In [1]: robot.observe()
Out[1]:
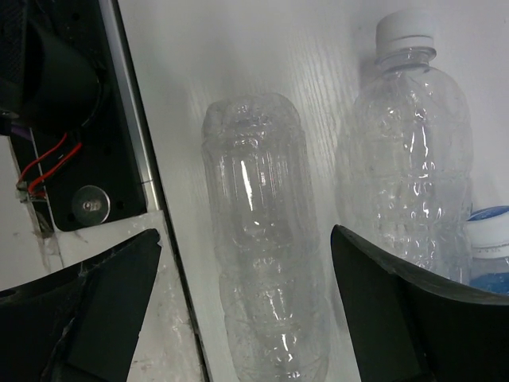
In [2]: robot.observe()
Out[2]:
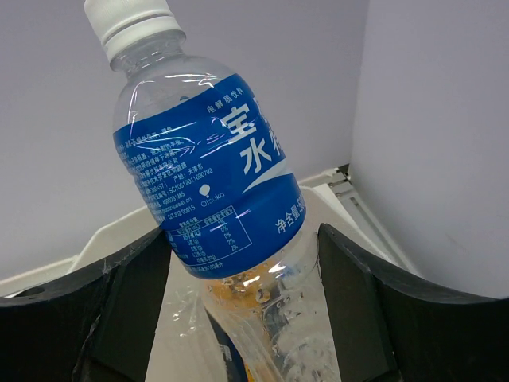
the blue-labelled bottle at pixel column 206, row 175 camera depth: 12.0 centimetres.
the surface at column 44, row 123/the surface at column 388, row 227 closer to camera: The surface at column 44, row 123.
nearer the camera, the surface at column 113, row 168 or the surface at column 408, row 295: The surface at column 408, row 295.
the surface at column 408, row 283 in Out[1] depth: 7.9 centimetres.
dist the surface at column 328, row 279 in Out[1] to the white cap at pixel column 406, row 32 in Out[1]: 16.2 centimetres.
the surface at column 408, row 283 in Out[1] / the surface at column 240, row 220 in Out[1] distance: 15.4 centimetres.
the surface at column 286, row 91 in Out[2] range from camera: 48.5 centimetres.
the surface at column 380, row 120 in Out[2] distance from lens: 49.2 centimetres.
